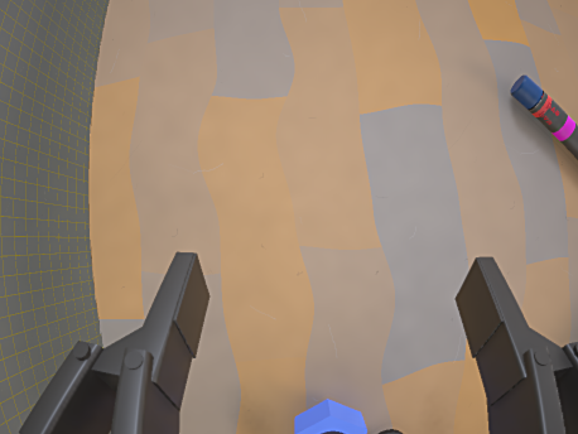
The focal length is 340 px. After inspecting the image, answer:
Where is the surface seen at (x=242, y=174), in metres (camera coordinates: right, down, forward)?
(-0.021, -0.019, 0.152)

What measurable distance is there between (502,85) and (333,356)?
16.8 cm

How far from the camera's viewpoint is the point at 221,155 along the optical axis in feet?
0.50

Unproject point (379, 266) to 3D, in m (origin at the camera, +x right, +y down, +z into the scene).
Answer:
(0.040, 0.022, 0.147)

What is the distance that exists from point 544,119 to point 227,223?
0.564 feet

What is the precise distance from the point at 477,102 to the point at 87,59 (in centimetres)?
49.4

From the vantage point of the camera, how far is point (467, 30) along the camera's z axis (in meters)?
0.15

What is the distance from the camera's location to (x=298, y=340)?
0.15 meters

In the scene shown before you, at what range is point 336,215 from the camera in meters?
0.15

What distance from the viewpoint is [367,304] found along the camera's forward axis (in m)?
0.15

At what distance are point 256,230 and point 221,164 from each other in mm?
34

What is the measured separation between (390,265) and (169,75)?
0.470 ft

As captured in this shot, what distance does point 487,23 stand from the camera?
0.504ft

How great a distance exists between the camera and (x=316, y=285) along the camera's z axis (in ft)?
0.48

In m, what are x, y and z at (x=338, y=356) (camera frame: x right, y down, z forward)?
(0.023, 0.064, 0.145)

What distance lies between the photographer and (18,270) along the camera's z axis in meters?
0.26

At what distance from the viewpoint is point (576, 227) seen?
0.472 feet
